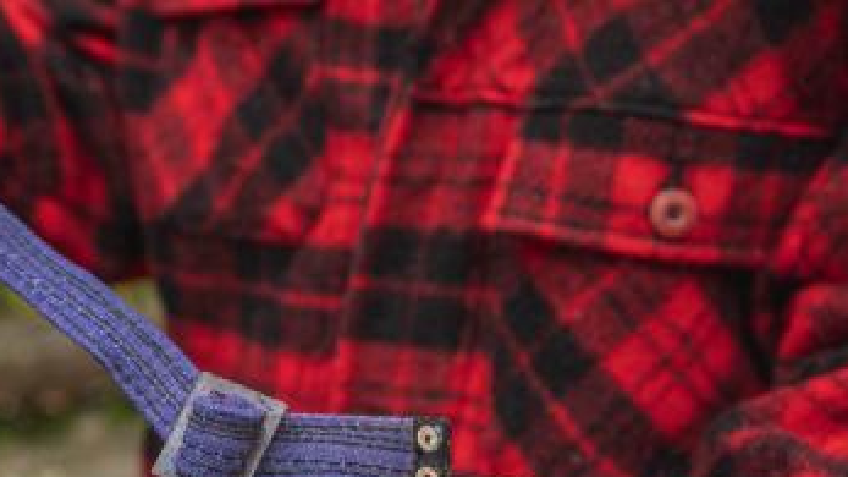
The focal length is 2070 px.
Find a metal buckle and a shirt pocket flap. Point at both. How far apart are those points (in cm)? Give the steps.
Metal buckle: pixel (252, 461), depth ~ 65.1 cm
Shirt pocket flap: pixel (651, 187), depth ~ 79.6 cm
Offset across the image ~ 18.4 cm
Depth offset = 79.6 - 65.1 = 14.5 cm
Total distance = sqrt(offset across the image**2 + depth offset**2) = sqrt(18.4**2 + 14.5**2) = 23.4 cm
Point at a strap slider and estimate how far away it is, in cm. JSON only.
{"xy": [218, 439], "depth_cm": 64.2}
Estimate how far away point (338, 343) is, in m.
0.85
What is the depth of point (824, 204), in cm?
75.9
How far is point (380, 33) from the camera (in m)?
0.83
